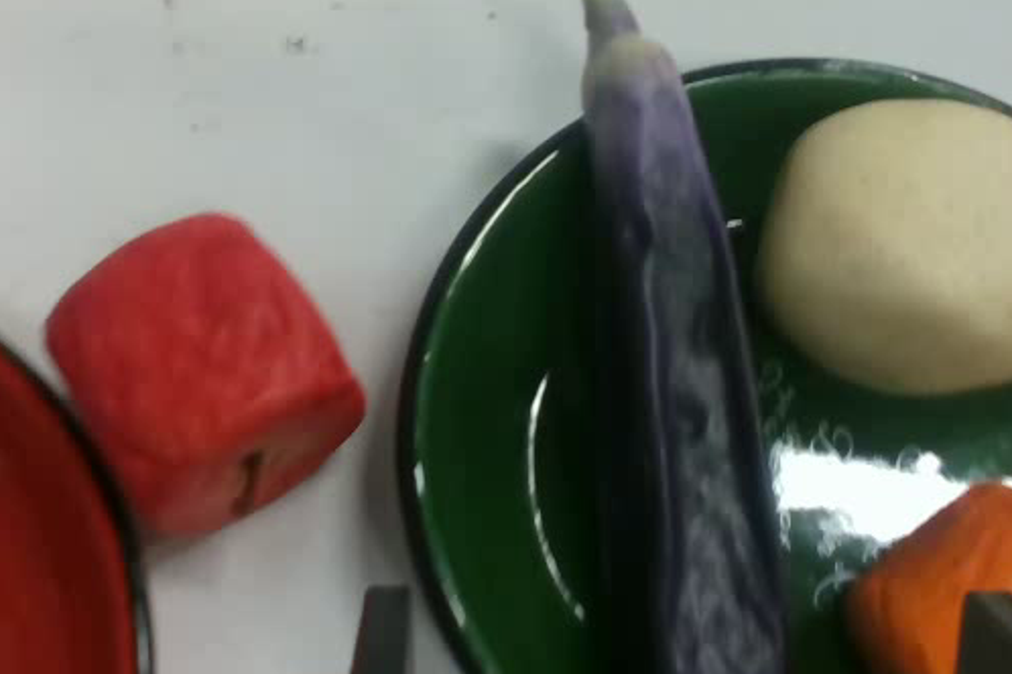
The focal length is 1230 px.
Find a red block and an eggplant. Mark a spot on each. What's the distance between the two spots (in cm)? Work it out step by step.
Red block: pixel (202, 370), depth: about 27.9 cm
Eggplant: pixel (687, 421), depth: about 28.5 cm
Difference across the image: about 11.2 cm
Depth difference = 28.5 - 27.9 = 0.6 cm
Straight-line distance = sqrt(difference across the image^2 + depth difference^2) = sqrt(11.2^2 + 0.6^2) = 11.2 cm
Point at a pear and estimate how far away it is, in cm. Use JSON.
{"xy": [927, 248], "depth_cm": 29.3}
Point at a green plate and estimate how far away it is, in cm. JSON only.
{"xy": [482, 443], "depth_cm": 31.7}
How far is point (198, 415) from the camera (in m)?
0.276
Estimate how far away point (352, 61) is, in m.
0.384
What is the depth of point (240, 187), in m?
0.367
